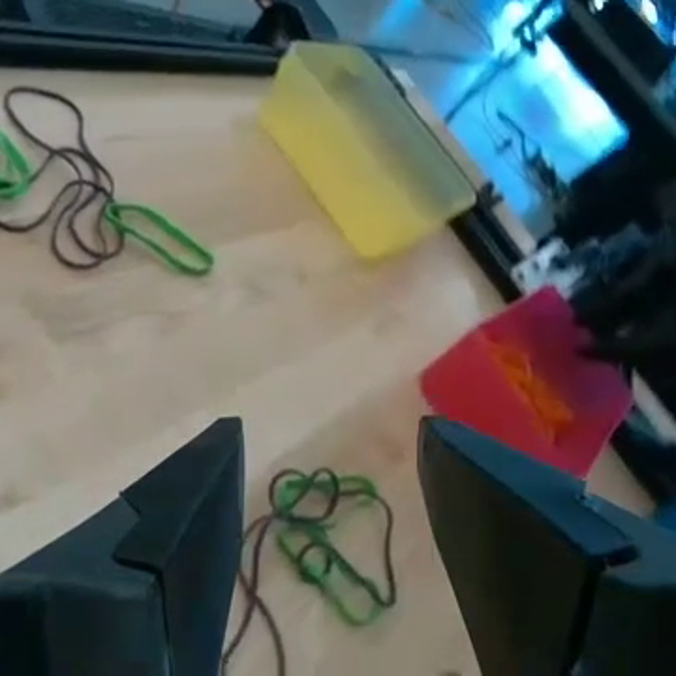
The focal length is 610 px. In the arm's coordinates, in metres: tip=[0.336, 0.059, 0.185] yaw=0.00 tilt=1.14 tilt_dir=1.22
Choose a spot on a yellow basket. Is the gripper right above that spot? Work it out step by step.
Yellow basket: pixel (385, 179)
Spot straight below the gripper: (2, 643)
Gap right in the picture ≈ 0.182 m
Gap up in the picture ≈ 0.352 m
Picture right, in the arm's axes = (cos(yaw), sin(yaw)) = (cos(0.00), sin(0.00)) = (1.000, 0.000)
Picture up, in the arm's axes = (-sin(yaw), cos(yaw)) = (0.000, 1.000)
Move = gap right × picture right + gap up × picture up = 0.182 × (1.000, 0.000) + 0.352 × (0.000, 1.000) = (0.182, 0.352) m
Target = tip + move = (0.336, 0.059) + (0.182, 0.352) = (0.518, 0.411) m
Length of the move = √(0.182² + 0.352²) = 0.396 m
Lined up (within 0.02 m)? 0.396 ≥ 0.02, so no
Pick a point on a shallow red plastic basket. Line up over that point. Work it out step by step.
Shallow red plastic basket: pixel (474, 395)
Spot straight below the gripper: (2, 643)
Gap right in the picture ≈ 0.267 m
Gap up in the picture ≈ 0.190 m
Picture right, in the arm's axes = (cos(yaw), sin(yaw)) = (cos(0.00), sin(0.00)) = (1.000, 0.000)
Picture up, in the arm's axes = (-sin(yaw), cos(yaw)) = (0.000, 1.000)
Move = gap right × picture right + gap up × picture up = 0.267 × (1.000, 0.000) + 0.190 × (0.000, 1.000) = (0.267, 0.190) m
Target = tip + move = (0.336, 0.059) + (0.267, 0.190) = (0.603, 0.249) m
Length of the move = √(0.267² + 0.190²) = 0.328 m
Lined up before moving (within 0.02 m)? 0.328 ≥ 0.02, so no
